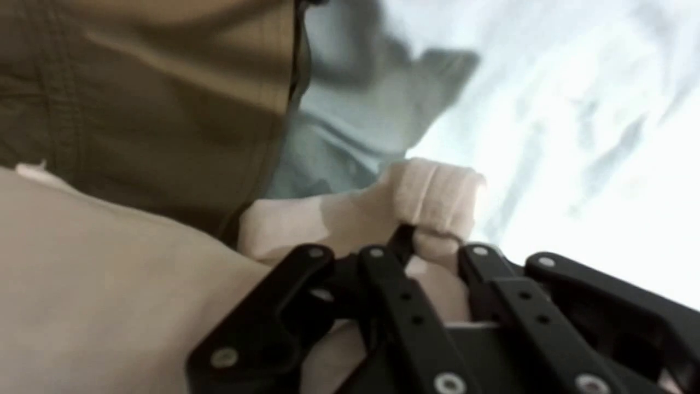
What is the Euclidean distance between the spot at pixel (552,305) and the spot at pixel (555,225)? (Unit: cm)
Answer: 19.5
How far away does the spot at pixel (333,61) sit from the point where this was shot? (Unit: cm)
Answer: 16.5
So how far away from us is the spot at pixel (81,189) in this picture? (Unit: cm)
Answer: 18.3
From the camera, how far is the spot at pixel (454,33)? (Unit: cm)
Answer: 16.3
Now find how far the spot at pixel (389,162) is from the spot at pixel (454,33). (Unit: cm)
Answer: 7.0
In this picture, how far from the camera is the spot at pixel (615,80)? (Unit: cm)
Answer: 19.1
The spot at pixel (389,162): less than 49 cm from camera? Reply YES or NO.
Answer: YES
